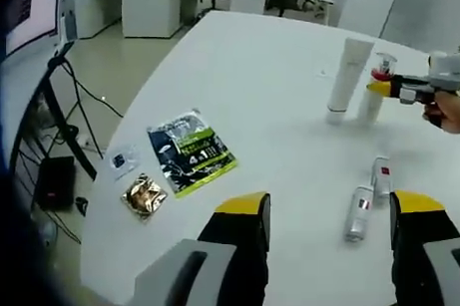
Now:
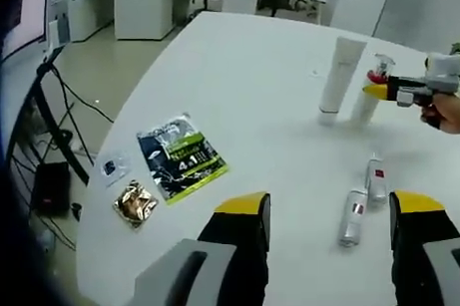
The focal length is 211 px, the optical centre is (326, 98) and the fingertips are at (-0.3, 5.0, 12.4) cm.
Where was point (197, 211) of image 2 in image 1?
[205, 205]
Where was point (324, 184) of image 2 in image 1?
[331, 182]
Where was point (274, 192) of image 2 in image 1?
[275, 192]
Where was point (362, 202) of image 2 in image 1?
[369, 199]
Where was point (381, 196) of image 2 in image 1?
[387, 193]
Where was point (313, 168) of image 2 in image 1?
[320, 166]
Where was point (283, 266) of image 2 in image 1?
[286, 264]
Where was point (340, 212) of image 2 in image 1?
[345, 210]
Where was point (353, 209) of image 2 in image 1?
[360, 205]
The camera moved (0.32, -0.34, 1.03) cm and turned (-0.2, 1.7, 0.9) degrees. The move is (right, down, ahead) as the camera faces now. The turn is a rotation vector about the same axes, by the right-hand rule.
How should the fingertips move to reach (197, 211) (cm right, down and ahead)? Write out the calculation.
In image 1: (205, 205)
Lens distortion: too large to triangulate
Depth ≈ 21.0 cm
Right of the camera ≈ -17.2 cm
Down from the camera ≈ 15.0 cm
From the fingertips = (right, down, depth) − fingertips = (-17.2, 15.0, 21.0) − (-0.3, 5.0, 12.4) = (-16.9, 10.0, 8.6) cm
Is that point where the fingertips would close? no
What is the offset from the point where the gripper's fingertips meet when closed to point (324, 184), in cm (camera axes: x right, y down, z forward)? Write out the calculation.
In image 1: (331, 182)
Lens distortion: small
Corrected for the turn = (331, 182) rotated by (0.2, -1.7, -0.9) degrees = (326, 181)
Shift in y = 181 − 184 = -3 px, too small to triangulate
Depth ≈ 31.7 cm
Right of the camera ≈ -0.3 cm
Down from the camera ≈ 13.8 cm
From the fingertips = (right, down, depth) − fingertips = (-0.3, 13.8, 31.7) − (-0.3, 5.0, 12.4) = (0.0, 8.8, 19.3) cm
Is that point where the fingertips would close? no
